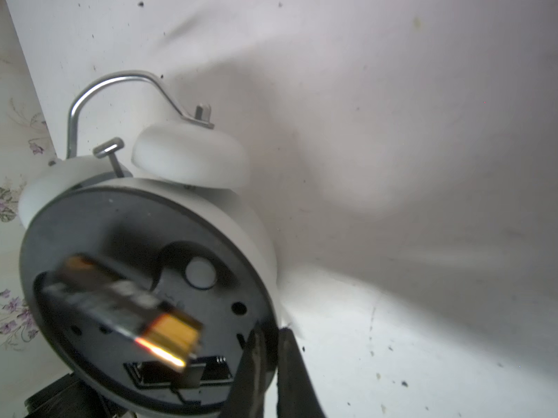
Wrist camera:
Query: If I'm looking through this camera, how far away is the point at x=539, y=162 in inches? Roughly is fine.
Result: Roughly 3 inches.
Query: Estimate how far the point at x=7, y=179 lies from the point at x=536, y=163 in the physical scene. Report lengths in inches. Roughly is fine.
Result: I get 26 inches.
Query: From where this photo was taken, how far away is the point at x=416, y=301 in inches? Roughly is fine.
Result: Around 4 inches.
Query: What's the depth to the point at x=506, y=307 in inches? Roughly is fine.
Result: The depth is 3 inches.
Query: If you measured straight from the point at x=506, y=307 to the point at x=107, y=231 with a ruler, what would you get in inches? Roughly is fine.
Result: Estimated: 6 inches.
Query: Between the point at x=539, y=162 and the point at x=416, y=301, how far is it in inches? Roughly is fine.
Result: Just about 2 inches.
